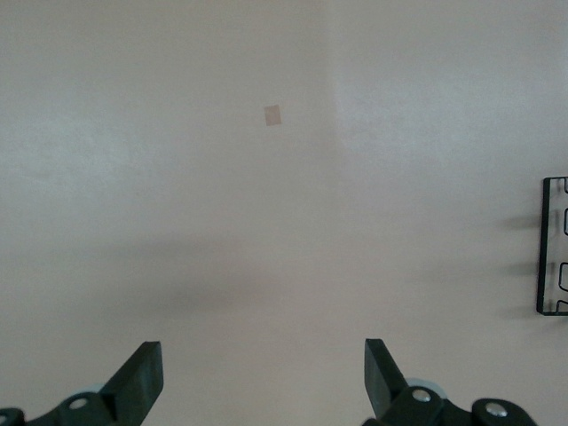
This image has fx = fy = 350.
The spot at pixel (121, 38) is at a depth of 0.527m.
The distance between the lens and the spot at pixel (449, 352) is 0.577m.
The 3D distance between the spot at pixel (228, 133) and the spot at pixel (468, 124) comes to 0.376m.
